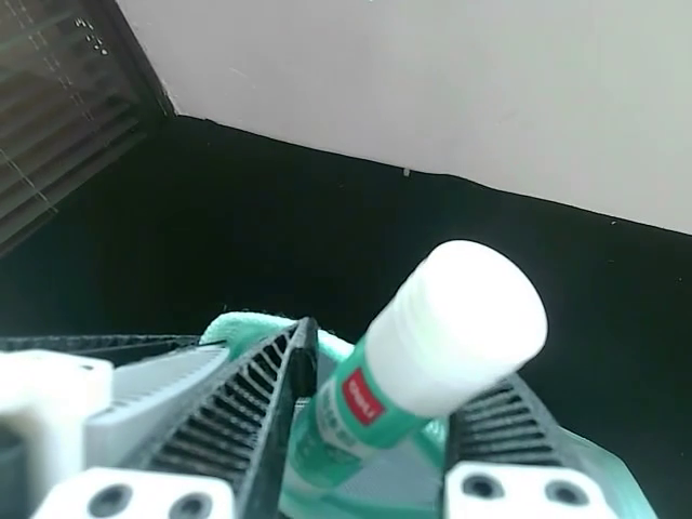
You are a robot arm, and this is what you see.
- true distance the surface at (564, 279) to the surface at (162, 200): 404mm
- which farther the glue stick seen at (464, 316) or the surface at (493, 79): The surface at (493, 79)
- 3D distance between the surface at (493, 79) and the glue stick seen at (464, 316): 308mm
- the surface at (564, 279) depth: 355mm
